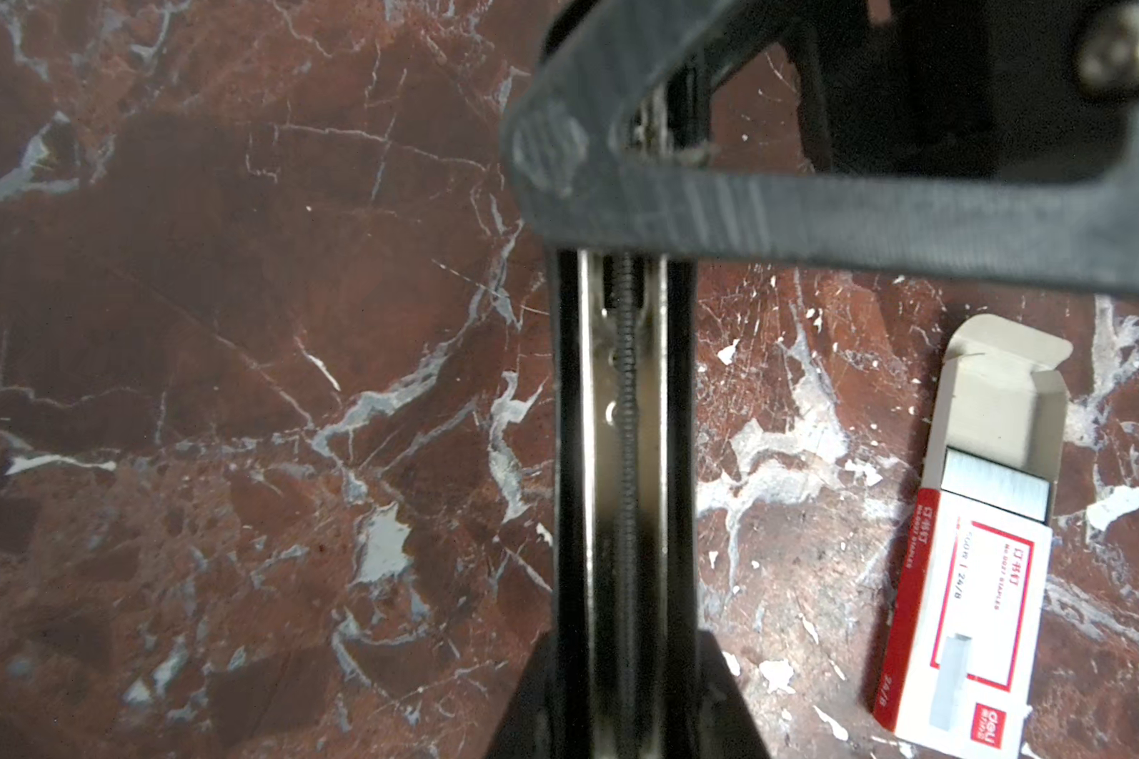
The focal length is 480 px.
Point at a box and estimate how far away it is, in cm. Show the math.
Location: (971, 589)
Edges: (911, 526), (1049, 553)
Size in pixels = √((1049 − 911)² + (553 − 526)²) = 141 px
Real size ≈ 4.2 cm
Distance from the camera = focal length × real size / size in pixels = 480 × 4.2 / 141 = 14.3 cm
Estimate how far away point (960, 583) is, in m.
0.15
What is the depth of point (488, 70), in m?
0.16
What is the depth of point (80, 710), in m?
0.13
